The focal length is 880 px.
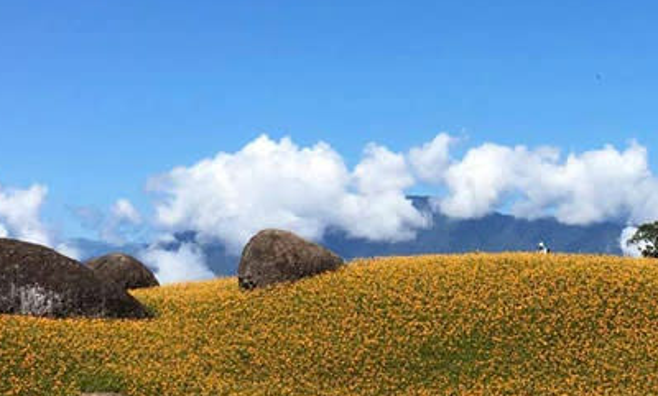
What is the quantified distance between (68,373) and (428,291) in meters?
21.2

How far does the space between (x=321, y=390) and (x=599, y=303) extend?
691 inches

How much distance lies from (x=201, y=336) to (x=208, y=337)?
0.51 m

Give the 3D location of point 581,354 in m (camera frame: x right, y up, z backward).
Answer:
(13.57, -8.39, -47.03)

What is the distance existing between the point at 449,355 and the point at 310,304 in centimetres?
1097

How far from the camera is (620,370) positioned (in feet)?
149

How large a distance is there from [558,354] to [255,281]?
21888 millimetres

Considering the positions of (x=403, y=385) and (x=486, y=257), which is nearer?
(x=403, y=385)

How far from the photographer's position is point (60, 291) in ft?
187

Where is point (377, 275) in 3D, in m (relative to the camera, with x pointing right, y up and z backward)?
(3.29, -5.14, -59.01)

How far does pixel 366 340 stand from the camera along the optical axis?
165ft

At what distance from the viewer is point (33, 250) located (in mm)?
59833

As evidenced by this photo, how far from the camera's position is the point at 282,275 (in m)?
60.1

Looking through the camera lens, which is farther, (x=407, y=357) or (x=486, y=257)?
(x=486, y=257)

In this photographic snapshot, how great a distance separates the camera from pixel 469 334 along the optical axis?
49579 mm

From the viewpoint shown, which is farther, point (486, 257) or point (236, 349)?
point (486, 257)

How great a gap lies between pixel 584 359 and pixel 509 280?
9360mm

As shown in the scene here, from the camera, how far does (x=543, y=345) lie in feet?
158

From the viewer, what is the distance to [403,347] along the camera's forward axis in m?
49.1

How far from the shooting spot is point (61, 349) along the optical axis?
165 feet

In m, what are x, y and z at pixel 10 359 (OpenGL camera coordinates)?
(-16.76, -8.46, -48.86)
